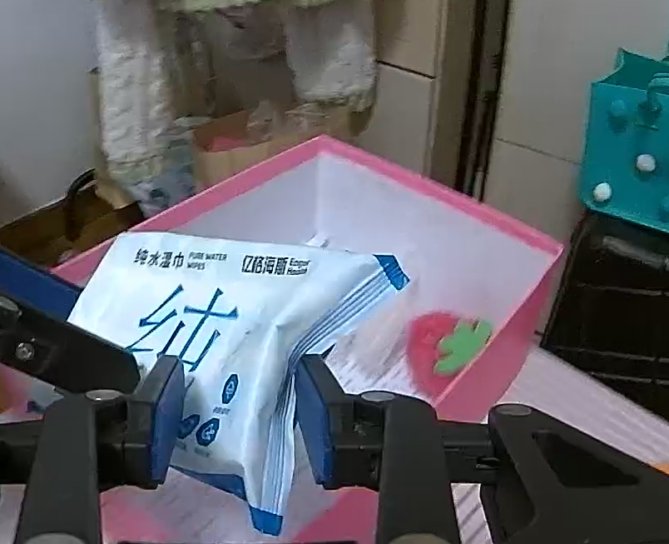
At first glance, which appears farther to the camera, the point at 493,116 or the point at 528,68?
the point at 493,116

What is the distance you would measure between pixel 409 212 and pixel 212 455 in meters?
0.323

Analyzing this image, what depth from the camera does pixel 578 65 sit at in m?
0.913

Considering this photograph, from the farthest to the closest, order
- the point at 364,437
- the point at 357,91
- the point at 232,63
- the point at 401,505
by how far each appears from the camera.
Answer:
the point at 232,63, the point at 357,91, the point at 364,437, the point at 401,505

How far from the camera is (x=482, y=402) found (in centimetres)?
36.1

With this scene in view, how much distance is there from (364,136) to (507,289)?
3.323 feet

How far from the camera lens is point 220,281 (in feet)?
0.538

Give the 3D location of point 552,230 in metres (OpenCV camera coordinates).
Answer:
(0.403, -0.071, 1.094)

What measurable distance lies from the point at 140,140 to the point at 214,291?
87.7cm

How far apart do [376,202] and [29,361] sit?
339 mm

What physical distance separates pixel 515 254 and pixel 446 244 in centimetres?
5.4

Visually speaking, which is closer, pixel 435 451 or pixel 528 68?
pixel 435 451

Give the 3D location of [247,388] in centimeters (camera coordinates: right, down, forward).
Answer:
(-1.9, 2.6, 13.7)

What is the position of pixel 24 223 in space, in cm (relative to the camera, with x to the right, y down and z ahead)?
(-80.2, -12.0, 146.7)

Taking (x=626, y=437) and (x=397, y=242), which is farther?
(x=397, y=242)

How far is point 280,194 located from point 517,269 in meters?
0.177

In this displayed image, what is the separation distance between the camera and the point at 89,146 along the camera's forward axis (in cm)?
152.8

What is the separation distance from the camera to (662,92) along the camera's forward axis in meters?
0.729

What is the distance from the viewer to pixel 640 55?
0.849 metres

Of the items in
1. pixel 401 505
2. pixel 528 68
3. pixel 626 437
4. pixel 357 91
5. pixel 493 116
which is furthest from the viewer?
pixel 357 91

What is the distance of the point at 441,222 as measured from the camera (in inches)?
16.60

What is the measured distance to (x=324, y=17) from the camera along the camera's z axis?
44.27 inches

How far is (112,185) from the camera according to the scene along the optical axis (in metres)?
1.459
